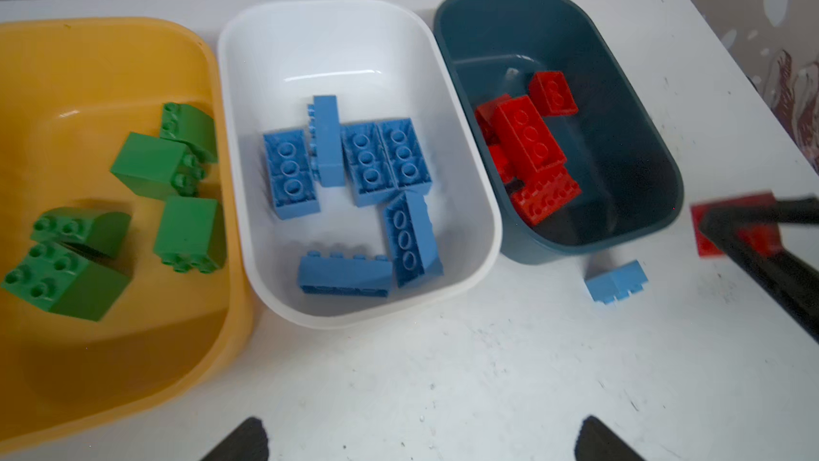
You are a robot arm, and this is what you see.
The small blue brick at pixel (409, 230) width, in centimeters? ~3.6 cm.
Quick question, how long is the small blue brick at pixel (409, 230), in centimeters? ~6.6 cm.
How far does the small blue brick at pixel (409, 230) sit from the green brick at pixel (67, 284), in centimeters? ~20.7 cm.
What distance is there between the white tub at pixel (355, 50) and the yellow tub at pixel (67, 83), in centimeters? ~21.9 cm.
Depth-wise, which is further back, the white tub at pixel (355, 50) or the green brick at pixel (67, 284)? The white tub.
